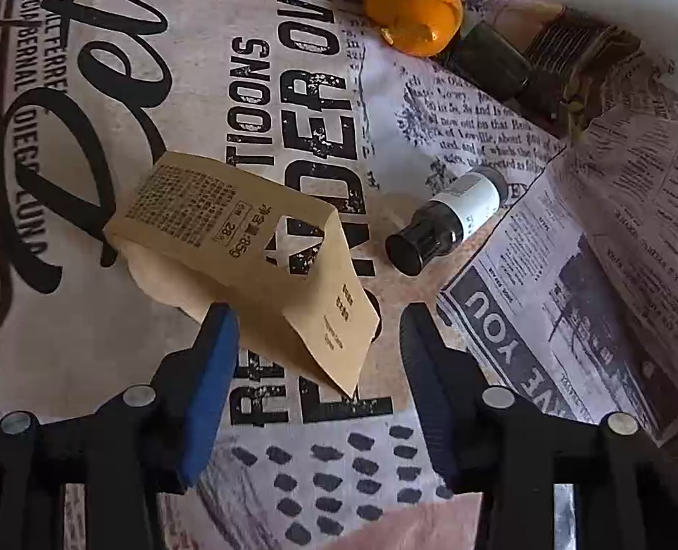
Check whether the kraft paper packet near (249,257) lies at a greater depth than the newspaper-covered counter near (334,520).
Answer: No
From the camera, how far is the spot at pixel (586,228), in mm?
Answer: 271 mm
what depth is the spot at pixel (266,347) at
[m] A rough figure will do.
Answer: 0.16 m
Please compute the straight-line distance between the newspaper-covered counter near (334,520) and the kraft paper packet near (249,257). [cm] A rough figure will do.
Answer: 11 cm
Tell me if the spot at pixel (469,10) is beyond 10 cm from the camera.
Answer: Yes
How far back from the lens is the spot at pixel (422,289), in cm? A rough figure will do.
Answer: 20 cm
